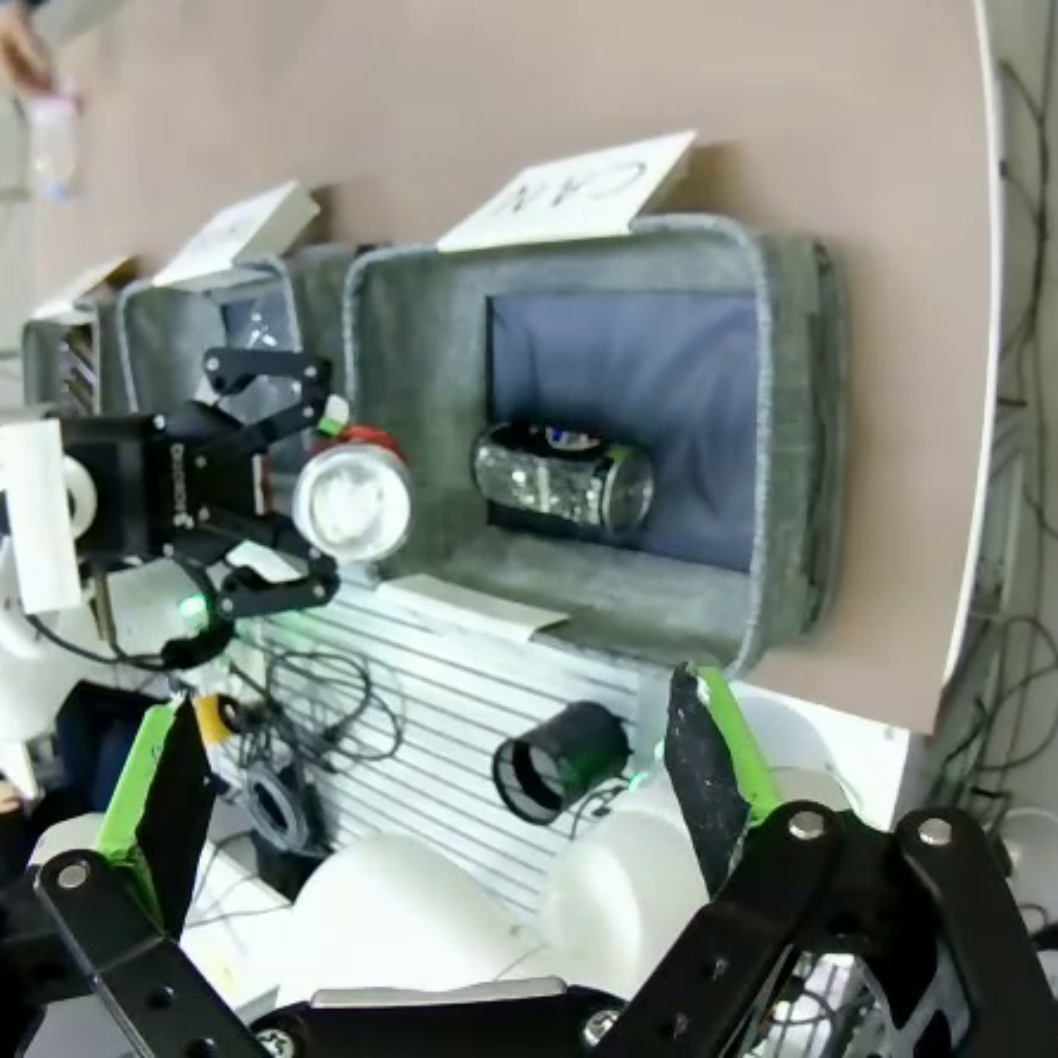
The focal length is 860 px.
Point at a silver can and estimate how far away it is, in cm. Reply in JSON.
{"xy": [563, 475], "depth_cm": 51.2}
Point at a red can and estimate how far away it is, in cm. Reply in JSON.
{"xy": [349, 501], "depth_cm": 39.5}
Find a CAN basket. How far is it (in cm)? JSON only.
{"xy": [795, 442], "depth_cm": 36.7}
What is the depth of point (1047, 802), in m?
0.953
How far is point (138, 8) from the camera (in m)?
0.856
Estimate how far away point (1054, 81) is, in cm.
80.1
